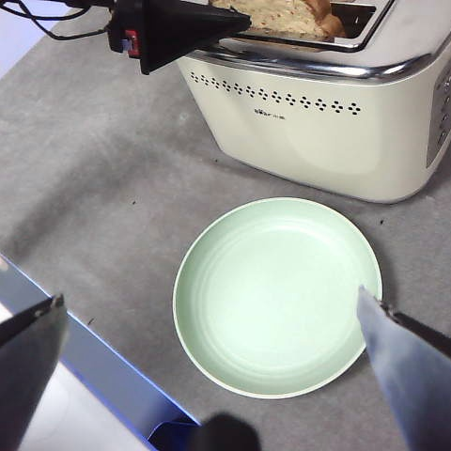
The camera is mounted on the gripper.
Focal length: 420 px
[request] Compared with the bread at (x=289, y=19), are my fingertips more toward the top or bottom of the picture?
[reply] bottom
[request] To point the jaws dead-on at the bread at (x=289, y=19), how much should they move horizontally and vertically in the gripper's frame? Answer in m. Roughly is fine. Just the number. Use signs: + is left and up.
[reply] [-0.06, 0.10]
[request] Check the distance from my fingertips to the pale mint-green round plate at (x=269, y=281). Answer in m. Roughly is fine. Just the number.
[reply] 0.30
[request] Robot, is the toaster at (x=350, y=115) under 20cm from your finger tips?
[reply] no
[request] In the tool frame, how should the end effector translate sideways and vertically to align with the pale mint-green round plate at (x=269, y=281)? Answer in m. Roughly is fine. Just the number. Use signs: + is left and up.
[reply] [-0.05, -0.14]
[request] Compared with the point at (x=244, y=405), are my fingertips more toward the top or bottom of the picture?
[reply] top
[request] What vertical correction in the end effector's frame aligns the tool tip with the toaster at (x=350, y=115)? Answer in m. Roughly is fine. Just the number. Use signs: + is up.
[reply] 0.03
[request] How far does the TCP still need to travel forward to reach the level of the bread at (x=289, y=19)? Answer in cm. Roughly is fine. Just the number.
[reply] 24
